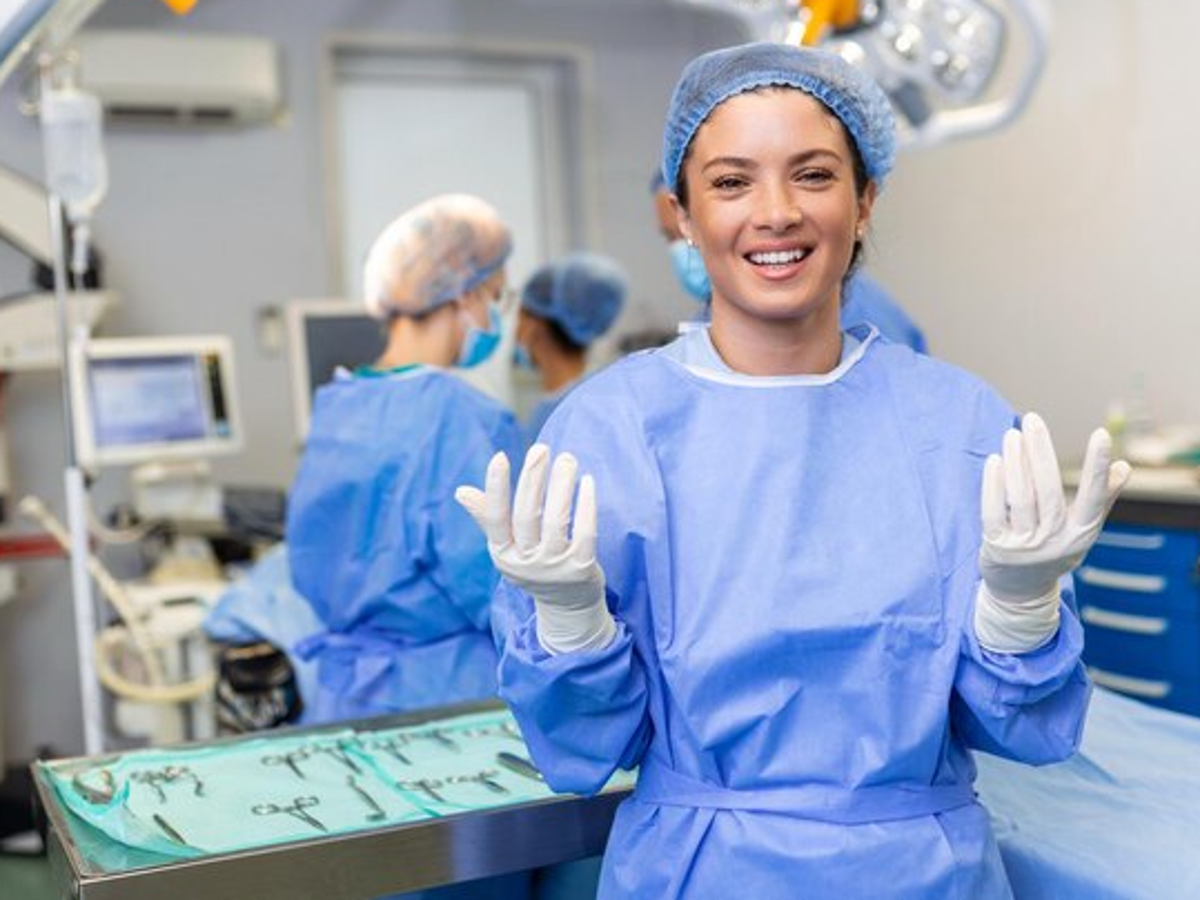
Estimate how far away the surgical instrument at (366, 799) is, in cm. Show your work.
Endpoints: (355, 777), (375, 823)
Real size ≈ 5.4 cm
Apparent size = √((375 - 355)² + (823 - 777)²) = 50 px
Focal length ≈ 1390 px
Distance from the camera = focal length × real size / apparent size = 1390 × 5.4 / 50 = 150.1 cm
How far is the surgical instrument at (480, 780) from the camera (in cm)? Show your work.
Endpoints: (454, 779), (507, 789)
Real size ≈ 6.2 cm
Apparent size = √((507 - 454)² + (789 - 779)²) = 54 px
Distance from the camera = focal length × real size / apparent size = 1390 × 6.2 / 54 = 159.6 cm
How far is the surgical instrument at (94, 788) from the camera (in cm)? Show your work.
Endpoints: (71, 785), (117, 785)
Real size ≈ 5.2 cm
Apparent size = 117 - 71 = 46 px
Distance from the camera = focal length × real size / apparent size = 1390 × 5.2 / 46 = 157.1 cm
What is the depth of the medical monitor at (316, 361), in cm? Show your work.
Endpoints: (299, 299), (299, 444)
Real size ≈ 40.4 cm
Apparent size = 444 - 299 = 145 px
Distance from the camera = focal length × real size / apparent size = 1390 × 40.4 / 145 = 387.3 cm
